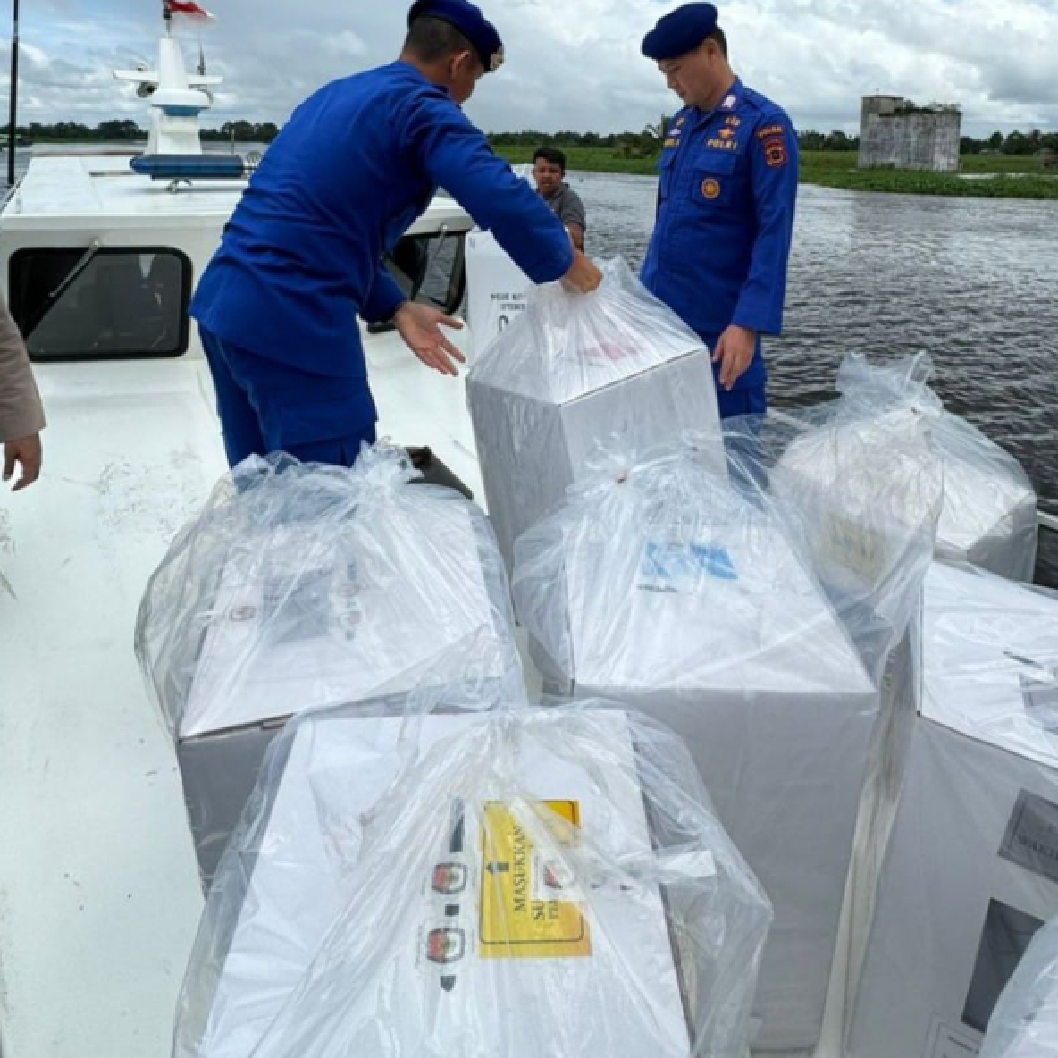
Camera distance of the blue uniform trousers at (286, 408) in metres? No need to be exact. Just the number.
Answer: 2.8
